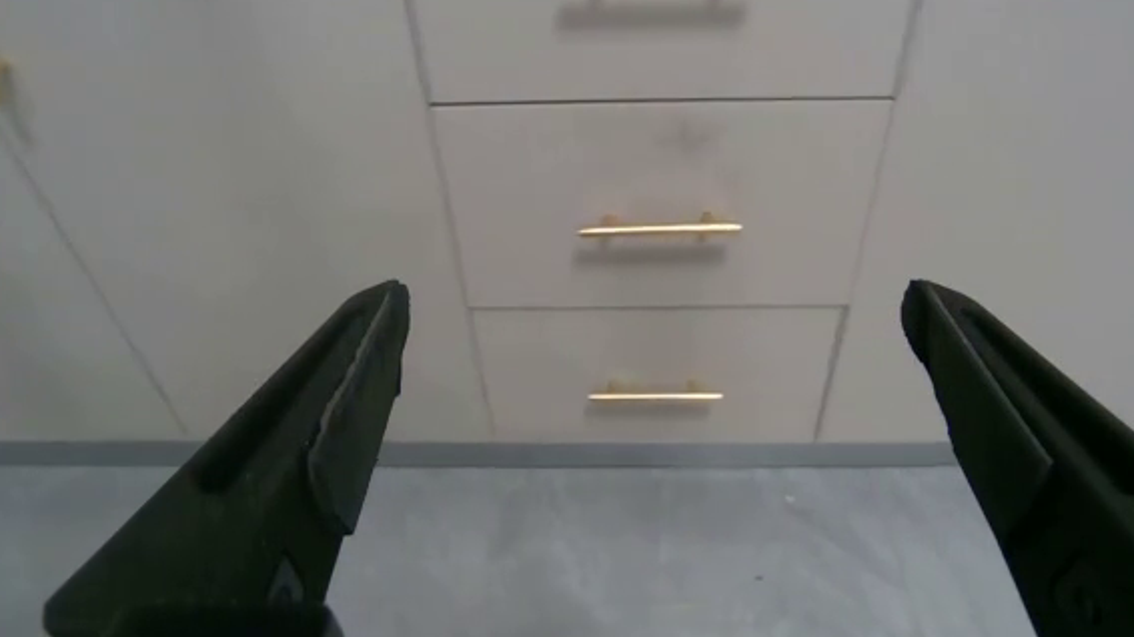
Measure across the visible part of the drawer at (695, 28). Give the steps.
True size ≈ 40.5 cm
Endpoints: (417, 28), (904, 28)
Apparent size = 904 - 417 = 487 px
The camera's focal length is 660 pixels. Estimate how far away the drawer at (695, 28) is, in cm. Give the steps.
Depth = focal length · true size / apparent size = 660 · 40.5 / 487 = 54.9 cm
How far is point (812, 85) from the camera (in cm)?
57.0
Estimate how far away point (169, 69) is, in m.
0.569
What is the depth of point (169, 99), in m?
0.587
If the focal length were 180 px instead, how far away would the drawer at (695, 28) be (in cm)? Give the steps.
Depth = focal length · true size / apparent size = 180 · 40.5 / 487 = 15.0 cm
